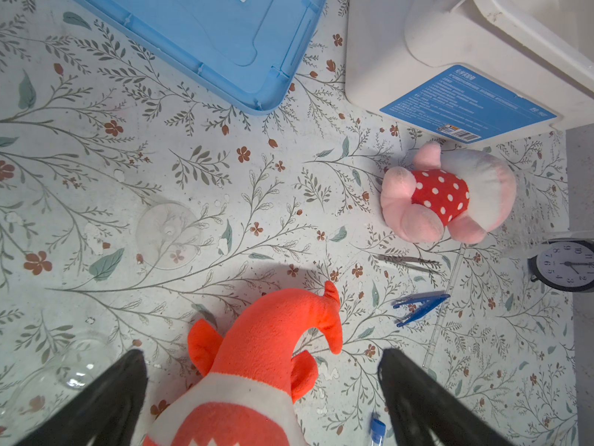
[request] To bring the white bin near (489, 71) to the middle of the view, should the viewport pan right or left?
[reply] right
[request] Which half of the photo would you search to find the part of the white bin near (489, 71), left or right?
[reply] right
